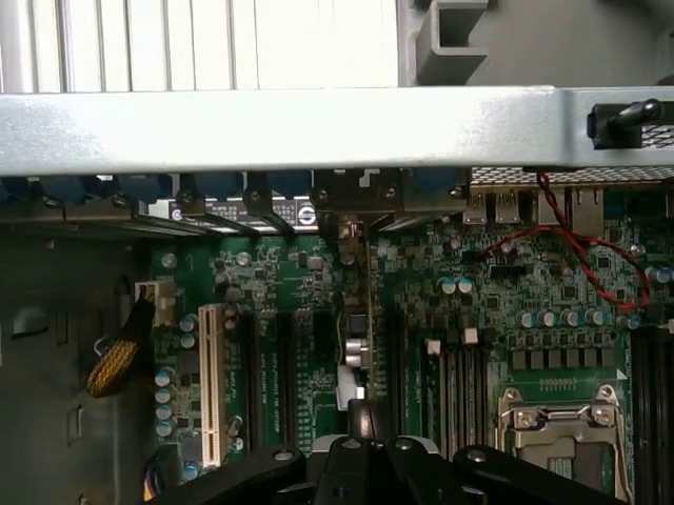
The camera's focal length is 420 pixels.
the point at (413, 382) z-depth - 237 millimeters
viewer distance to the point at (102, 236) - 177 millimeters
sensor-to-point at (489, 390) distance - 238 millimeters
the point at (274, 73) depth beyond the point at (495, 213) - 35 millimeters
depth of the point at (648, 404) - 237 millimeters
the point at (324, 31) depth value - 257 millimeters
